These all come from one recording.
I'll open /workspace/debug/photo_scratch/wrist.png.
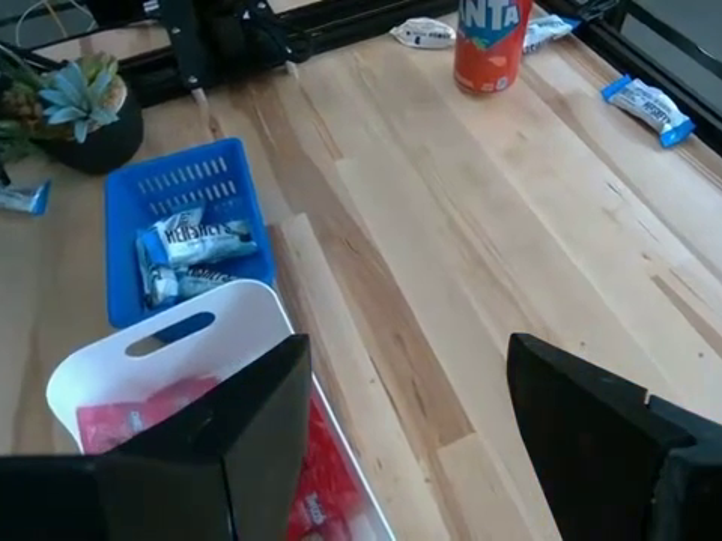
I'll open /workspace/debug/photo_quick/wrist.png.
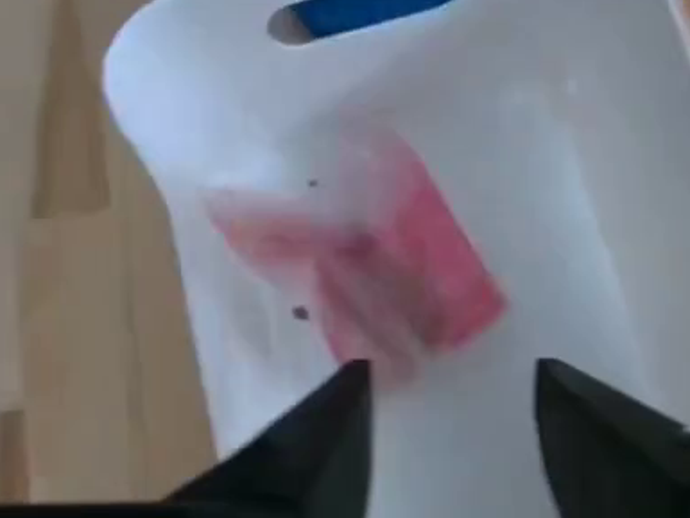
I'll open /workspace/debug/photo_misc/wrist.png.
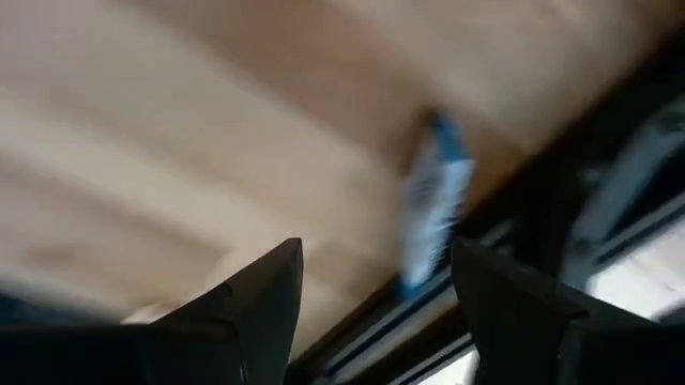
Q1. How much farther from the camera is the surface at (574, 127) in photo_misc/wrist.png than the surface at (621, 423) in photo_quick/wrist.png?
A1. 7.6 centimeters.

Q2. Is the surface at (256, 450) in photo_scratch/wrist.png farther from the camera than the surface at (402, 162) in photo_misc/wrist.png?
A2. Nope.

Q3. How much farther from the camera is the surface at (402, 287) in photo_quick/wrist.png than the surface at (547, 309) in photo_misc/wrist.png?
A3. 13.9 centimeters.

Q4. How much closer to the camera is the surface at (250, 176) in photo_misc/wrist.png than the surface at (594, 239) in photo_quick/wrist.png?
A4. 3.9 centimeters.

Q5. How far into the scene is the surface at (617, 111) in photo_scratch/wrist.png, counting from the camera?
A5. 47.2 centimeters.

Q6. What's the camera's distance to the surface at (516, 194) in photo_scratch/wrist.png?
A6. 42.6 centimeters.

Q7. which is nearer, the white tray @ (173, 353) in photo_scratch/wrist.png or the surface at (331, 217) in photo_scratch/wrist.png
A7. The white tray @ (173, 353) in photo_scratch/wrist.png.

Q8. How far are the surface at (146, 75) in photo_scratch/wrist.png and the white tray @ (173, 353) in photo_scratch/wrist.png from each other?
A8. 36.4 centimeters.

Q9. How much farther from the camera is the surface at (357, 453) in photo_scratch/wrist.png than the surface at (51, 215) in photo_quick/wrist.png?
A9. 8.2 centimeters.

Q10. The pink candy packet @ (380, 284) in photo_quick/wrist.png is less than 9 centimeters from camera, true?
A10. Nope.

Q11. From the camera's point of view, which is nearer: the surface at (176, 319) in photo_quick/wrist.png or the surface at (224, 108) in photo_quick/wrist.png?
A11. The surface at (224, 108) in photo_quick/wrist.png.

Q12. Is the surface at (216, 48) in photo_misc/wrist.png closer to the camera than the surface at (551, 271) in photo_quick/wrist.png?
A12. Yep.

